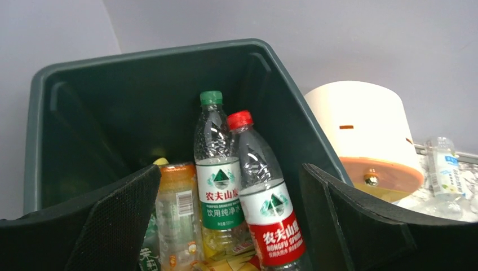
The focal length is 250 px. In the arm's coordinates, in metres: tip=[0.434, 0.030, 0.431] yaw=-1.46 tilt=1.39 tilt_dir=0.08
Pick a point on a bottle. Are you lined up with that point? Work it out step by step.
Bottle: at (274, 230)
Spot straight below the gripper: (209, 229)
Offset right in the image: about 0.074 m
Offset up in the image: about -0.009 m
Image right, in the arm's axes = (cos(yaw), sin(yaw)) = (cos(-1.46), sin(-1.46)) = (0.111, -0.994)
Image up, in the arm's axes = (-sin(yaw), cos(yaw)) = (0.994, 0.111)
Move = offset right * image right + offset up * image up = 0.074 * (0.111, -0.994) + (-0.009) * (0.994, 0.111) = (-0.001, -0.075) m
Target = tip + move = (0.434, 0.030) + (-0.001, -0.075) = (0.433, -0.045) m
Length of the move = sqrt((-0.001)^2 + (-0.075)^2) = 0.075 m
Lined up (within 0.02 m)? 0.075 >= 0.02, so no
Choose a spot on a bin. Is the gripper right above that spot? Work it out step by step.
Bin: at (115, 107)
Spot straight below the gripper: (209, 229)
Offset right in the image: about -0.136 m
Offset up in the image: about 0.140 m
Image right, in the arm's axes = (cos(yaw), sin(yaw)) = (cos(-1.46), sin(-1.46)) = (0.111, -0.994)
Image up, in the arm's axes = (-sin(yaw), cos(yaw)) = (0.994, 0.111)
Move = offset right * image right + offset up * image up = -0.136 * (0.111, -0.994) + 0.140 * (0.994, 0.111) = (0.124, 0.151) m
Target = tip + move = (0.434, 0.030) + (0.124, 0.151) = (0.558, 0.181) m
Length of the move = sqrt(0.124^2 + 0.151^2) = 0.195 m
Lined up (within 0.02 m)? 0.195 >= 0.02, so no
